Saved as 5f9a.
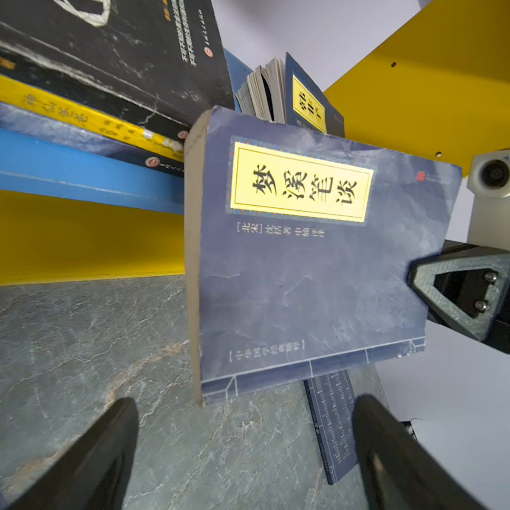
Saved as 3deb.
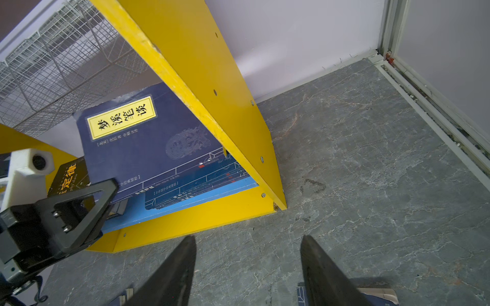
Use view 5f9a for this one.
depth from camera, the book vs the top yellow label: closer
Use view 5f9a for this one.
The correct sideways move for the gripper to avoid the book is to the left.
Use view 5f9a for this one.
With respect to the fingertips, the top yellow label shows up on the right side of the frame.
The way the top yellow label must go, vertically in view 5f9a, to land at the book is down.
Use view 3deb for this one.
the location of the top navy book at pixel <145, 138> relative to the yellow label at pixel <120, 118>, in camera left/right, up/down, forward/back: 4.1 centimetres to the right, 2.7 centimetres down and 0.8 centimetres back
